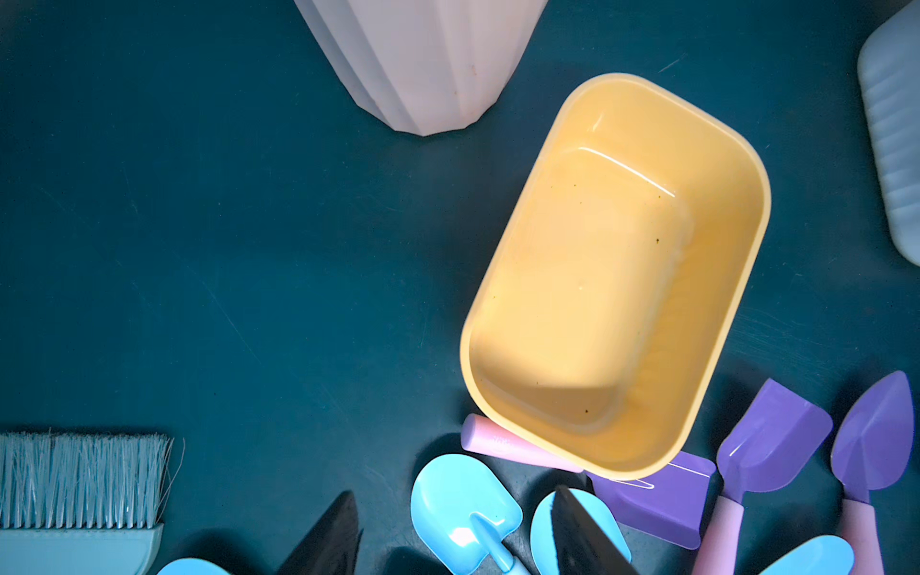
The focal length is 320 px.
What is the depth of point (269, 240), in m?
0.257
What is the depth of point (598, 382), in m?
0.270
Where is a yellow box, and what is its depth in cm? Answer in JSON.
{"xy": [605, 304], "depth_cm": 27.4}
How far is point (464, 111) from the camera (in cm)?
23.7
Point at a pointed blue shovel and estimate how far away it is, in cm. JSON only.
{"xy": [467, 513], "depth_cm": 24.8}
